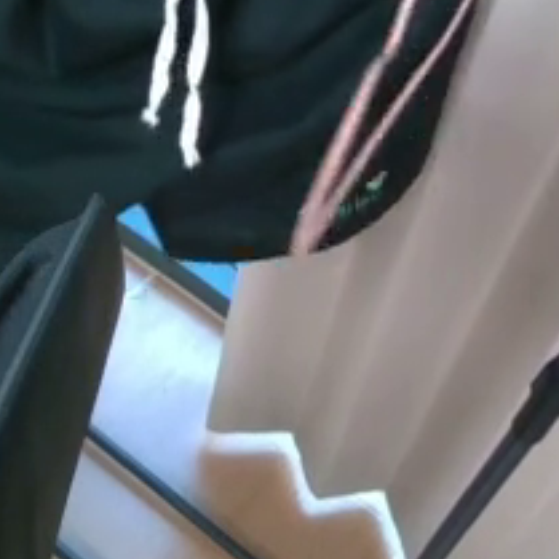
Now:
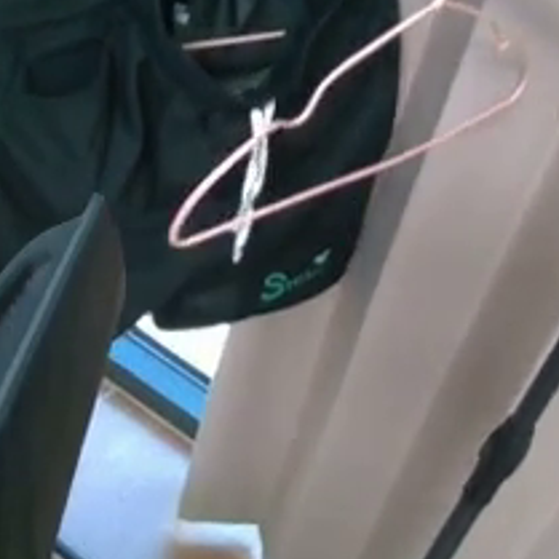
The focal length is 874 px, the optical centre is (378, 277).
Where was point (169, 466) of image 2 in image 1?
[213, 357]
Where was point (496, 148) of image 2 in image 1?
out of view
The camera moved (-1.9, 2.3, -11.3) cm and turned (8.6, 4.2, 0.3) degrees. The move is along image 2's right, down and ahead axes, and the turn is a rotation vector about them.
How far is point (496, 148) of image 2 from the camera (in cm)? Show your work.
Match in image 1: out of view, so can't triangulate
Depth by eye: about 88.5 cm
